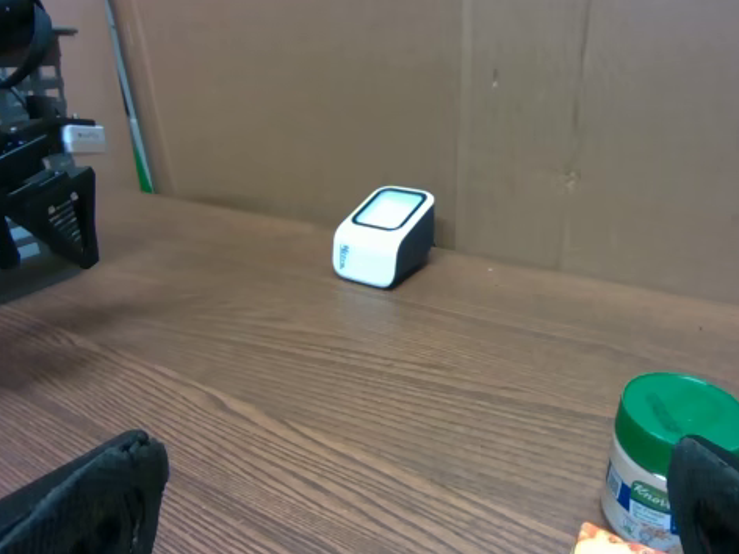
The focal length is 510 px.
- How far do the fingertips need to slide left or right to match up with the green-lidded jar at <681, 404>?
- Right 0.14 meters.
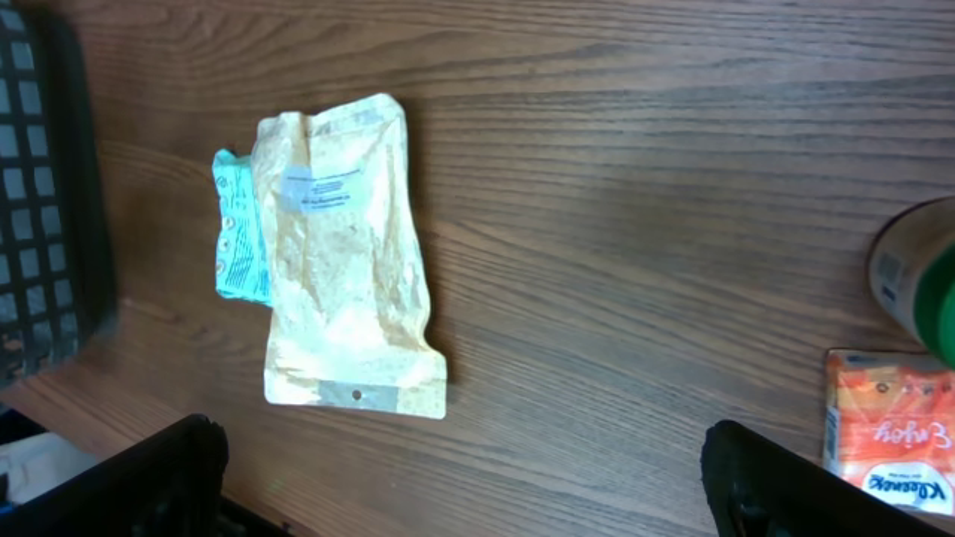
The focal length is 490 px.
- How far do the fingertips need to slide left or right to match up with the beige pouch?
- Left 0.09 meters.
